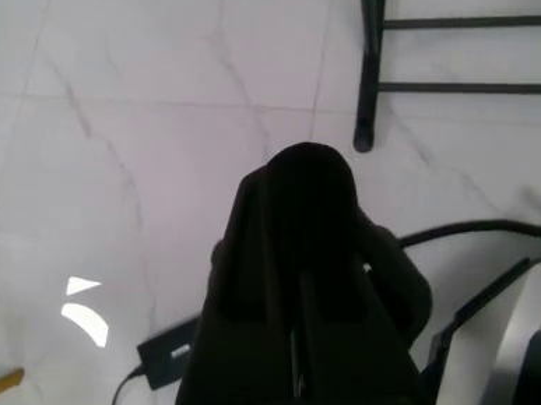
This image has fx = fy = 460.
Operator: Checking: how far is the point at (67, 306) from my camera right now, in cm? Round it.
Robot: Approximately 102 centimeters
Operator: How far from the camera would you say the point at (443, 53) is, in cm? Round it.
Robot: Approximately 95 centimeters
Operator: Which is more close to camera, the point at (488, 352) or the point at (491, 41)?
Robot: The point at (488, 352)
